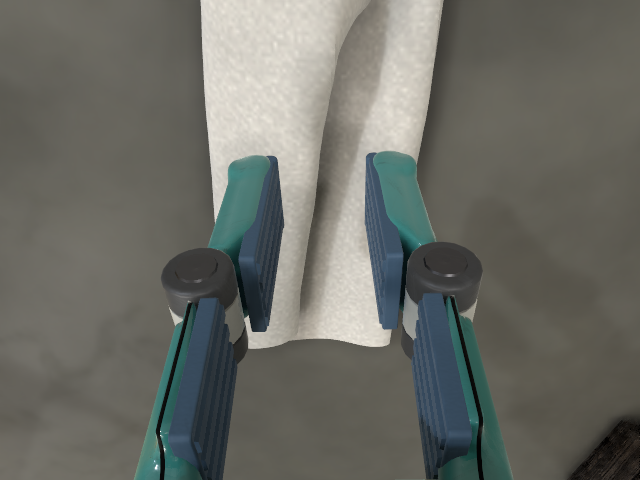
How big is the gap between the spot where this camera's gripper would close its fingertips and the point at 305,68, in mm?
52

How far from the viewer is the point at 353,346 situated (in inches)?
9.69

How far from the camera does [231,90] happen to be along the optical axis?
0.168 metres

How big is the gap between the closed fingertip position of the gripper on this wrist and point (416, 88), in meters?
0.070

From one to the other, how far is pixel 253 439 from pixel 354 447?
0.056 m

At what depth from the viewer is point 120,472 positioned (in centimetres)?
28.5

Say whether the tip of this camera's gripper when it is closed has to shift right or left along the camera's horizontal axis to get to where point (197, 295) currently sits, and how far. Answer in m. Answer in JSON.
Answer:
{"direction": "left", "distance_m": 0.025}

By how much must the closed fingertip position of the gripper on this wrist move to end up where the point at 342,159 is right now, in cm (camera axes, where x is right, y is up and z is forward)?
(0.8, 2.6, 5.9)

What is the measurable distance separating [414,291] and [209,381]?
1.70 inches

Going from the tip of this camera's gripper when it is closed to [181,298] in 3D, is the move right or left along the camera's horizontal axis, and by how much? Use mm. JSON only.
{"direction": "left", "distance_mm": 28}

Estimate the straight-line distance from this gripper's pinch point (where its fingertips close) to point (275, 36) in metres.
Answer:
0.062

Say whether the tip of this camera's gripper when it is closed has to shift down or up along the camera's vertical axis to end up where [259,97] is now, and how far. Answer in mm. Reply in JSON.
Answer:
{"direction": "up", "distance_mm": 41}

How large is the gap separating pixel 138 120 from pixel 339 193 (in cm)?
8.1

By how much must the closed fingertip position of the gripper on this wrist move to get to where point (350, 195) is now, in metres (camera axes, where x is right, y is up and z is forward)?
(0.011, 0.012, 0.064)

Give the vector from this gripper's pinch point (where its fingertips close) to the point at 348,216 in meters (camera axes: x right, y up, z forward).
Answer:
(0.011, 0.004, 0.069)

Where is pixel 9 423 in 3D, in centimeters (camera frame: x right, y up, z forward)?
(-16.2, -9.6, 26.4)

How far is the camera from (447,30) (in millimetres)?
179

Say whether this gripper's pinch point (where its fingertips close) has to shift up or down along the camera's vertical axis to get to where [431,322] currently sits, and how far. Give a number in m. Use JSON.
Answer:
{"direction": "down", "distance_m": 0.020}

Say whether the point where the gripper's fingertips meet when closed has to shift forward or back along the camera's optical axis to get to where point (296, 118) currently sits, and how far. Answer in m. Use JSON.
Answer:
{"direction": "forward", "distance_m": 0.028}

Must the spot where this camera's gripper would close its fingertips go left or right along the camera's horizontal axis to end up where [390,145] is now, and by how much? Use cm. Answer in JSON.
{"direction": "right", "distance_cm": 2.5}
